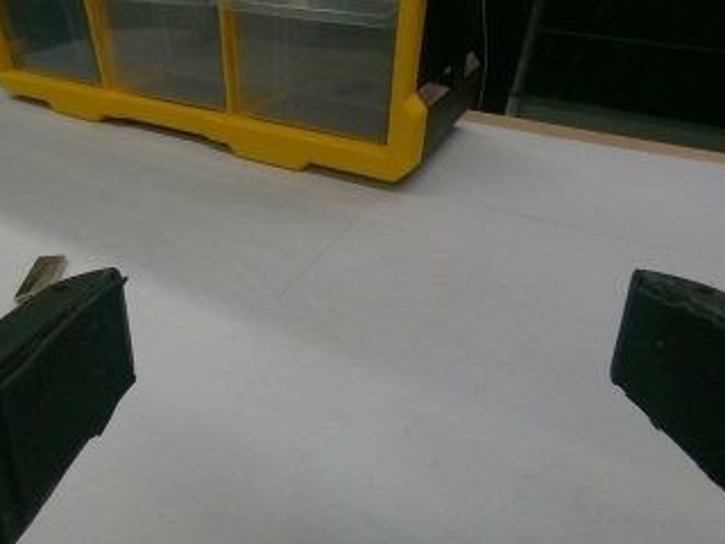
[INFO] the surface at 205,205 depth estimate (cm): 28.3
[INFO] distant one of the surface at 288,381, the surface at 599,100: surface at 599,100
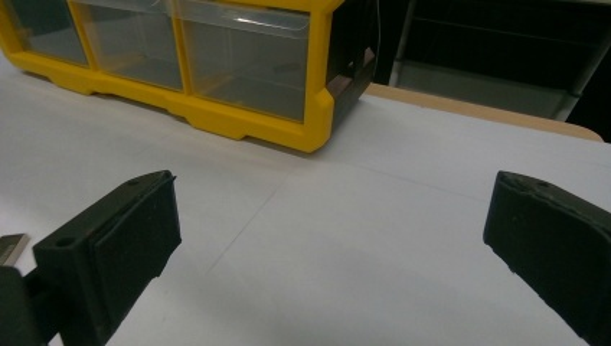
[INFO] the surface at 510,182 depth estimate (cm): 8.3
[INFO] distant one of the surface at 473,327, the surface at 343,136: surface at 343,136
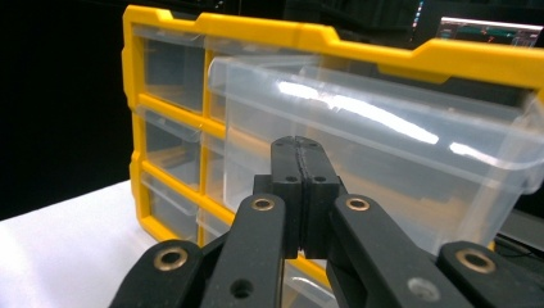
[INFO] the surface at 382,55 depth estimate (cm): 17.0
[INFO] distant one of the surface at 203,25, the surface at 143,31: surface at 143,31
